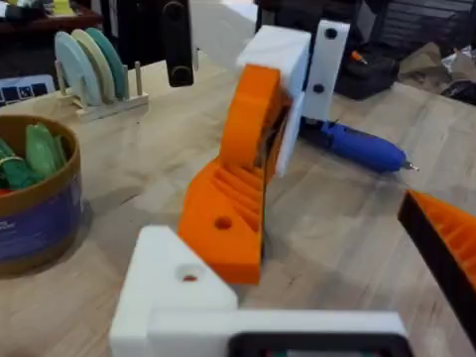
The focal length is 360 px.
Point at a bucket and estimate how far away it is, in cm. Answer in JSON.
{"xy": [6, 233], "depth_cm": 28.8}
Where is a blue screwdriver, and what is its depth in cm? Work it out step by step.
Location: (359, 147)
Edge pixels: (353, 159), (364, 133)
Span in pixels = sqrt((364 - 353)**2 + (159 - 133)**2) = 28 px
Physical span ~ 4.2 cm
Distance from the camera = focal length * physical span / span in pixels = 360 * 4.2 / 28 = 54.0 cm
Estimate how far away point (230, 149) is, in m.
0.151
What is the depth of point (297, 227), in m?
0.425
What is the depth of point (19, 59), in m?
1.347
